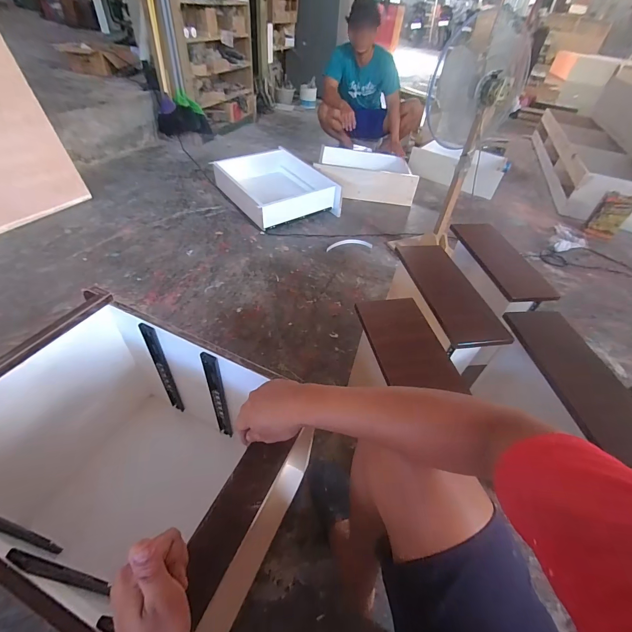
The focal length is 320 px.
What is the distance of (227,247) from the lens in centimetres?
169.0

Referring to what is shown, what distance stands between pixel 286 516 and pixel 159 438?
481 millimetres

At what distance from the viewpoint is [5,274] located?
4.682 feet

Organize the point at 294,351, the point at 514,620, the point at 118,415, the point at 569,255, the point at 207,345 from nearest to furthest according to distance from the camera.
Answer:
the point at 514,620 → the point at 207,345 → the point at 118,415 → the point at 294,351 → the point at 569,255

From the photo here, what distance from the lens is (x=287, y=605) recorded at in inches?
28.27

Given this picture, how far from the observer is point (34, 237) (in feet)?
5.315

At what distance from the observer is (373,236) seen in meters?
1.863

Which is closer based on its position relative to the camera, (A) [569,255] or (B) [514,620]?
(B) [514,620]

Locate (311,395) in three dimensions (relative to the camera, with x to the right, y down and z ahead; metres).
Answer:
(-0.006, 0.107, 0.435)

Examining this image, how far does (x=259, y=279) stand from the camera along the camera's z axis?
1512 mm

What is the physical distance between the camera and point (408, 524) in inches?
16.67

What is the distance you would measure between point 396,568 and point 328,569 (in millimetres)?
384

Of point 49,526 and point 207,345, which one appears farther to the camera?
point 49,526

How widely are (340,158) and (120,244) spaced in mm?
1567

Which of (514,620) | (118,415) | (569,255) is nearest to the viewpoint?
(514,620)

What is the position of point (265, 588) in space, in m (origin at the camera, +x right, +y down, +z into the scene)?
(-0.114, 0.611, 0.731)

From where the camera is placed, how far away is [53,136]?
1836 mm

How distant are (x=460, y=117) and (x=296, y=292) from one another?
1020 mm

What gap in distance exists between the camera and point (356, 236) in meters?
1.845

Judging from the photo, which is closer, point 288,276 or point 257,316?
point 257,316

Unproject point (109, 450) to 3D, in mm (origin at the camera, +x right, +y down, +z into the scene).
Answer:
(-575, 374, 913)

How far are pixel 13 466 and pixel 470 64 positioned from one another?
72.66 inches

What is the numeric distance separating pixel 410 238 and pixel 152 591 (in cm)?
184.3
